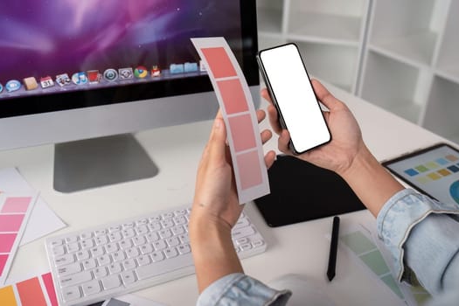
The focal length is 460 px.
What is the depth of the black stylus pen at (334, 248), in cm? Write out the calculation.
Opposite edges: (337, 216), (330, 281)
Physical size across the view: about 9.2 cm
Apparent size = sqrt((337 - 330)^2 + (281 - 216)^2) = 65 px
Distance = focal length * physical size / apparent size = 460 * 9.2 / 65 = 65.1 cm
